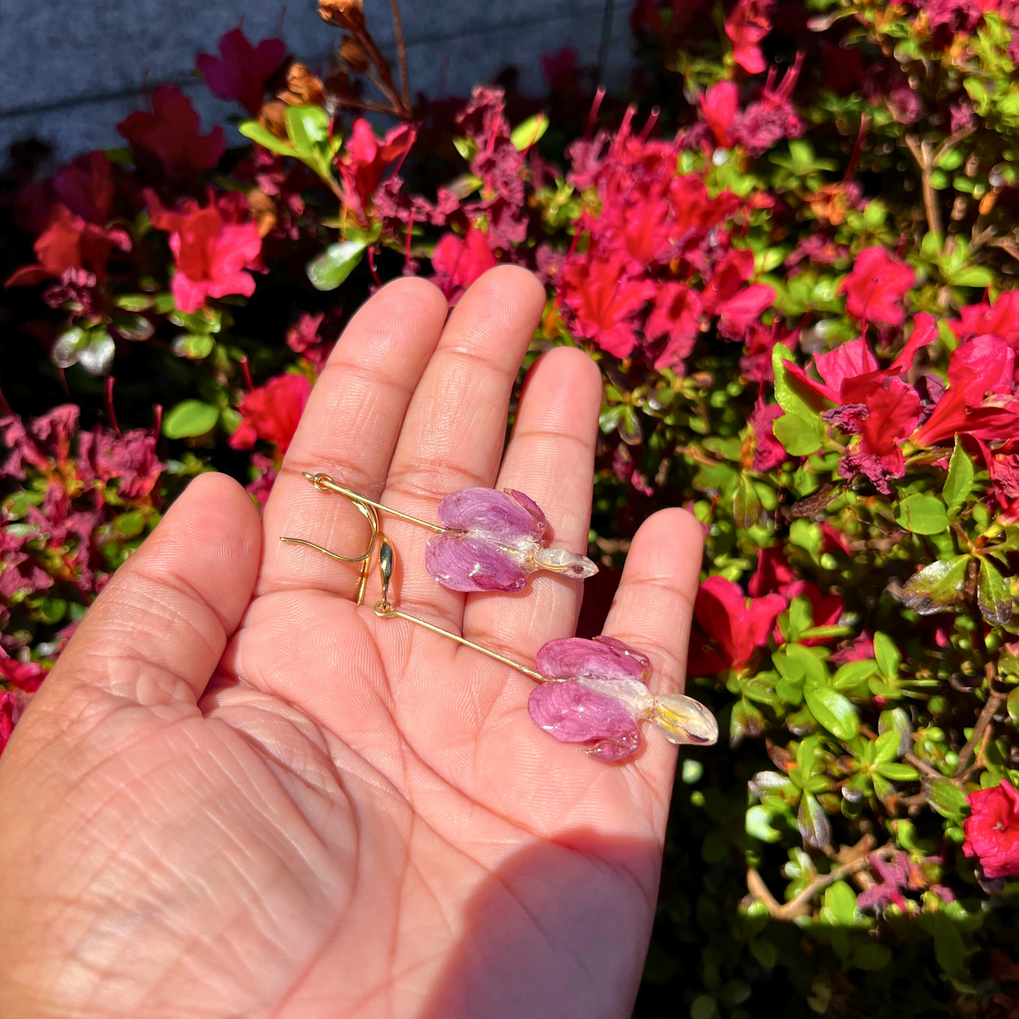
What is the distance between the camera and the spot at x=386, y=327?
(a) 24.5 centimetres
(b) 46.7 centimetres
(a)
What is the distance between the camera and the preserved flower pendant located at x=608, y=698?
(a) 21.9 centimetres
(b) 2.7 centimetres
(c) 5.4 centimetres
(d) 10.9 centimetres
(a)
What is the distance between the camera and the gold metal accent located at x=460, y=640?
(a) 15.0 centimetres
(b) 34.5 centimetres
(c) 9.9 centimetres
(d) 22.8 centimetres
(d)
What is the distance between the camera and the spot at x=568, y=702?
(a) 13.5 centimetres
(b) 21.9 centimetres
(b)
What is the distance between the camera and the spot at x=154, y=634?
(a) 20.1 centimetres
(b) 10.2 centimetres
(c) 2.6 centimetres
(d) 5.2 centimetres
(a)
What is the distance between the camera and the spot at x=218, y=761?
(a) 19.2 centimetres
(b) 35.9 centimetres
(a)
